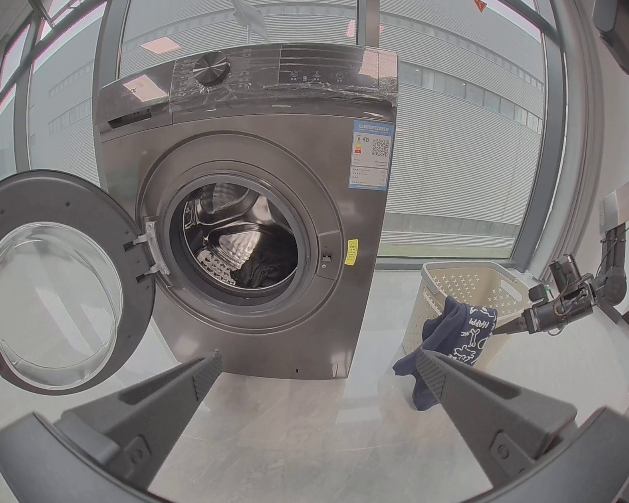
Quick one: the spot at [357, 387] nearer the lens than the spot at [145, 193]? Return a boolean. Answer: False
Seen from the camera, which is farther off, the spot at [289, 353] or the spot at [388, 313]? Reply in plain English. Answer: As for the spot at [289, 353] and the spot at [388, 313], the farther away is the spot at [388, 313].
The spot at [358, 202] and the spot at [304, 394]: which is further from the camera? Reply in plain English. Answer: Of the two, the spot at [358, 202] and the spot at [304, 394], the farther is the spot at [304, 394].
